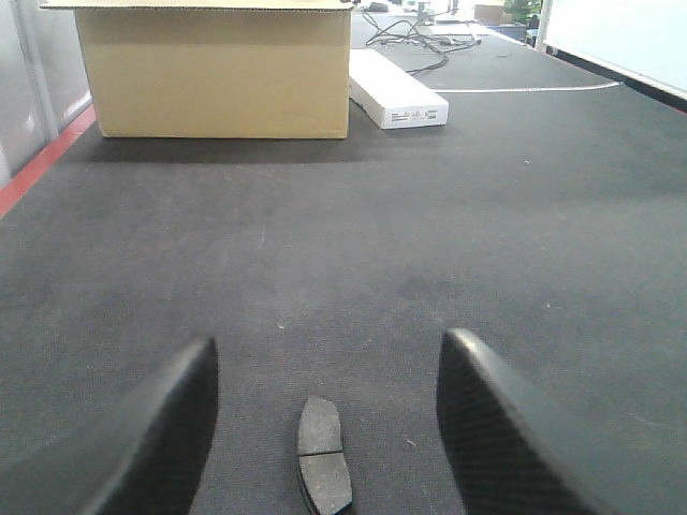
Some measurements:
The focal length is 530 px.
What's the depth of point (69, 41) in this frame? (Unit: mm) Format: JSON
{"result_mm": 1103}
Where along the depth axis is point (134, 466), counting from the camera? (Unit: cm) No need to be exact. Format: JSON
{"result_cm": 7}
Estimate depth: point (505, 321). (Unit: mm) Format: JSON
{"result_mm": 531}
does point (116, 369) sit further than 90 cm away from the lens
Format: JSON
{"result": false}
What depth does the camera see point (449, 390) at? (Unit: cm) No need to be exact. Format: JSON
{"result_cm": 11}
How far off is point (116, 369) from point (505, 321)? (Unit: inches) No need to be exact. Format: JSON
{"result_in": 14}
